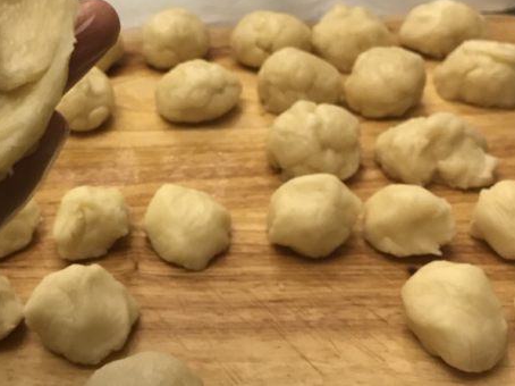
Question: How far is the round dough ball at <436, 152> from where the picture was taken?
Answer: 50.3 cm.

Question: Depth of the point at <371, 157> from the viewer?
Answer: 52.2 cm.

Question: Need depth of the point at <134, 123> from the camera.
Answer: 54.0 cm.

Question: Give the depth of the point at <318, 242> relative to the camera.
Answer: 47.4 cm.

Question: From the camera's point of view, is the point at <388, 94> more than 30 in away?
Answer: No.

